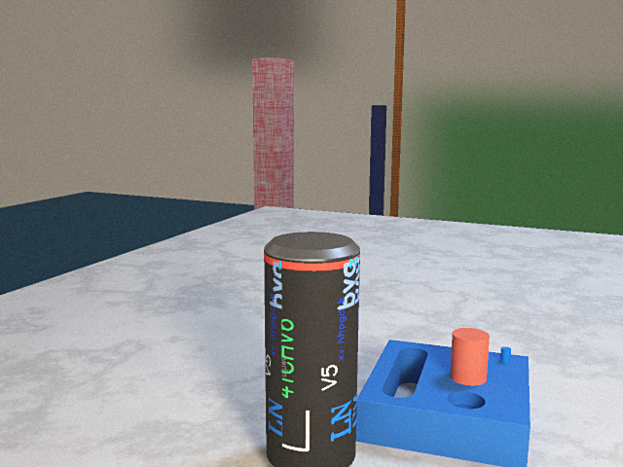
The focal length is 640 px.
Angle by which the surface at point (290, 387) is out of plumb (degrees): 0 degrees
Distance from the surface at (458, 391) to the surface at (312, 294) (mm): 138mm
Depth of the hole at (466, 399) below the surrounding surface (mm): 9mm
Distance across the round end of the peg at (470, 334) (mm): 24mm
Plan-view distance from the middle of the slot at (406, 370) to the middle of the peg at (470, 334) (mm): 41mm
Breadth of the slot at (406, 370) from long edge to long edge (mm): 21mm
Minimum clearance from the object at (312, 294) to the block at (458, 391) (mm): 8mm
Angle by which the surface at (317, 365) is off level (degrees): 90 degrees
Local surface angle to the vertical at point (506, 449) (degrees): 0 degrees
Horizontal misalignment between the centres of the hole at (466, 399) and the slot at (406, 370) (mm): 52mm
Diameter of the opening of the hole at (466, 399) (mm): 23mm
